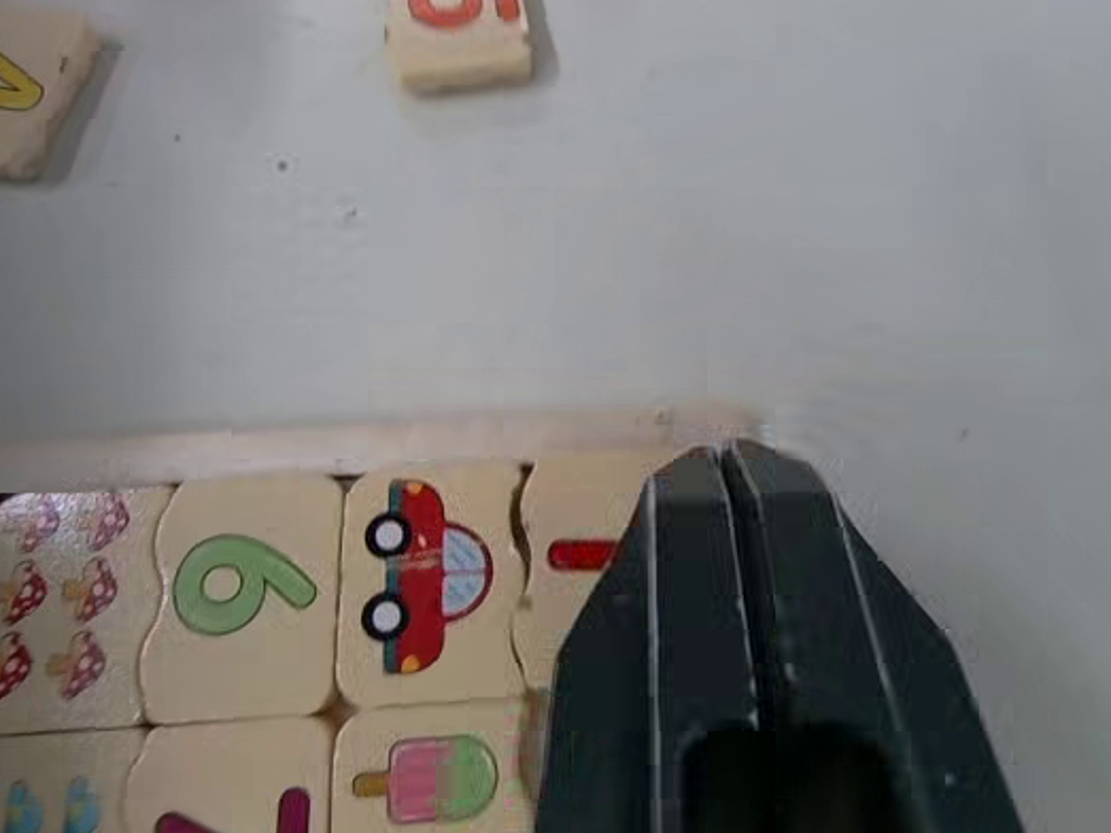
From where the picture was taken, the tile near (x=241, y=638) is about twelve centimetres away.
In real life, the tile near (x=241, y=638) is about four centimetres long.
